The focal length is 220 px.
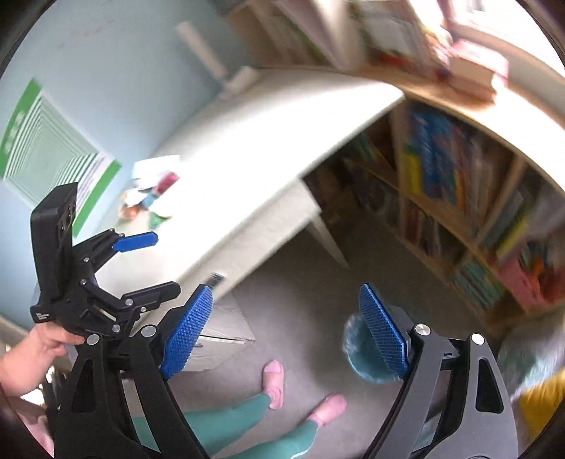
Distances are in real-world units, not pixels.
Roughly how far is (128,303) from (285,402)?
3.089ft

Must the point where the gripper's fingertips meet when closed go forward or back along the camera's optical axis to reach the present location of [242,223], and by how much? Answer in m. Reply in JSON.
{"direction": "forward", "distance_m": 0.169}

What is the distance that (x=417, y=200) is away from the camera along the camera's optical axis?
0.554 meters

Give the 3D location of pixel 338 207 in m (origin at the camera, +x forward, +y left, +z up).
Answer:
(0.843, -0.211, 0.093)

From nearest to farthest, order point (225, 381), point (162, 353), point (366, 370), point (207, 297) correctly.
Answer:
point (162, 353)
point (207, 297)
point (366, 370)
point (225, 381)

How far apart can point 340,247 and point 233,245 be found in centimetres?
70.6

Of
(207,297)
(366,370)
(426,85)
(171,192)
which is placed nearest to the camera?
(207,297)

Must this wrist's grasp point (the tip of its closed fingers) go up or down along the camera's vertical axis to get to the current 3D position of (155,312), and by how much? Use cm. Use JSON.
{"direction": "down", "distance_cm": 10.9}

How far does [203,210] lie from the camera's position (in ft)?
1.117

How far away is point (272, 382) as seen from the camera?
0.767 m

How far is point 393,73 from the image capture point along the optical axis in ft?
1.067

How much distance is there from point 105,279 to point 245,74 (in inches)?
28.47

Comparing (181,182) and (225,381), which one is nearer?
(181,182)

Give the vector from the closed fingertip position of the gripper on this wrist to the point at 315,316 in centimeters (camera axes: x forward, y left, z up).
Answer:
(76.1, -12.9, -33.9)

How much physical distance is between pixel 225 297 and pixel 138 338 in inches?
39.80

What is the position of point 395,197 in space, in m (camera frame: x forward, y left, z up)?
(0.696, -0.393, 0.120)

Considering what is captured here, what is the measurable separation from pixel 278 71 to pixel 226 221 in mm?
558

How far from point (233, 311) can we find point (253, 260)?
65.0 centimetres

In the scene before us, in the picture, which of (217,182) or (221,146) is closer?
(217,182)

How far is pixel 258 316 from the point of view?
3.283 feet

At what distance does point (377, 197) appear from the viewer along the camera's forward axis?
2.680ft

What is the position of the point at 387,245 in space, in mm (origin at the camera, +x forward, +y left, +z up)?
(893, -457, -68)

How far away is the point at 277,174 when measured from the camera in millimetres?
300

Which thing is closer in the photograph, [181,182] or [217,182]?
[217,182]

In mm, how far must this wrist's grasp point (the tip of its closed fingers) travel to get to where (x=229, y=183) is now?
260

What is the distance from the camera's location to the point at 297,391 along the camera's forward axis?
0.749 m

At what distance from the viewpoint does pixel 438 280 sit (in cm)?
71.6
